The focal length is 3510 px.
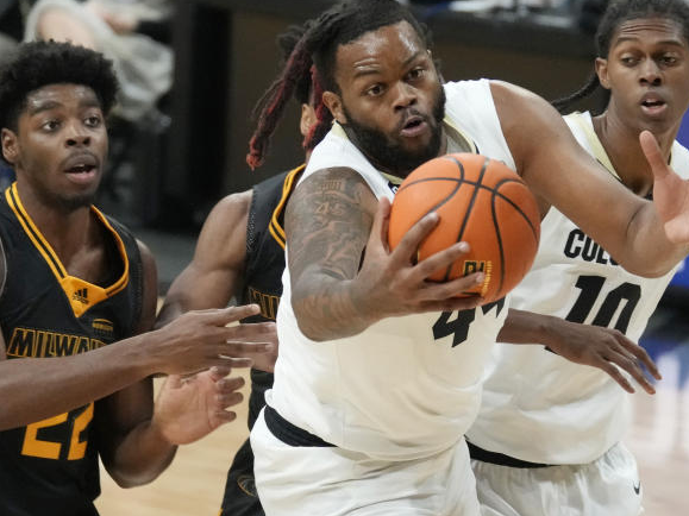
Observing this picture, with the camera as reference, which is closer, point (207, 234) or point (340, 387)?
point (340, 387)

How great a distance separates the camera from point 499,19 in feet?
57.9

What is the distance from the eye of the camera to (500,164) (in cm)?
578

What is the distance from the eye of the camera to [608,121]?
7.27 metres

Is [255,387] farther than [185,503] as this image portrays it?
No

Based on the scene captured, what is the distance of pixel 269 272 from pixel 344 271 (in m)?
1.90

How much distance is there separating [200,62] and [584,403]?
12770 millimetres

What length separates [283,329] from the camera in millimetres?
6363

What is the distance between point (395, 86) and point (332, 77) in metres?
0.25

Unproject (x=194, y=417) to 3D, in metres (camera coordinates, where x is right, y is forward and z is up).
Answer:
(-0.29, 6.70, -0.31)

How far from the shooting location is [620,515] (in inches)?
283

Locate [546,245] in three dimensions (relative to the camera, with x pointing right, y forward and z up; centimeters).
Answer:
(41, 714, 3)

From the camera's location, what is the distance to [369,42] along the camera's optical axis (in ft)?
20.3

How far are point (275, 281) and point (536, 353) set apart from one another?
677mm

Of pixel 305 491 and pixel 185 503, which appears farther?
pixel 185 503

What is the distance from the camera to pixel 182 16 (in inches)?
779

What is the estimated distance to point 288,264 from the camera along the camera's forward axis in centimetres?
589

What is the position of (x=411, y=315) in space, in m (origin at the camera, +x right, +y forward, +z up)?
(0.11, 5.96, -0.10)

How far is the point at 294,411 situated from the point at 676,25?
60.6 inches

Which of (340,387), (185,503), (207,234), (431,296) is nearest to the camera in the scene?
(431,296)

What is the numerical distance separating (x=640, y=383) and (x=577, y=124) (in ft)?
2.00

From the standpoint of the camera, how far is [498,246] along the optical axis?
5.56m

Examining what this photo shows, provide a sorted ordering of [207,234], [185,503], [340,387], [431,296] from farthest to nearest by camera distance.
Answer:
1. [185,503]
2. [207,234]
3. [340,387]
4. [431,296]
